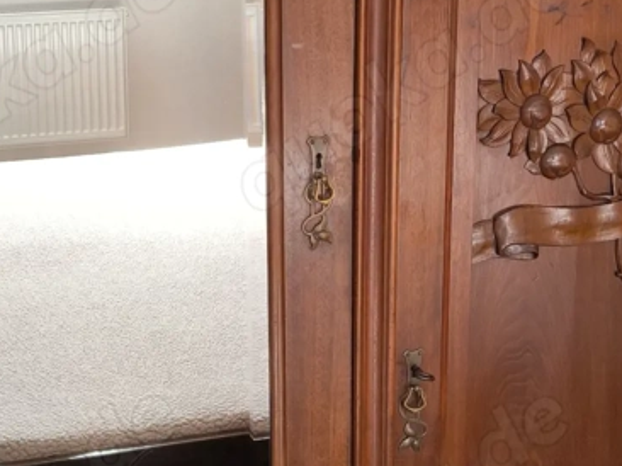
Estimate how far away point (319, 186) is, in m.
1.645
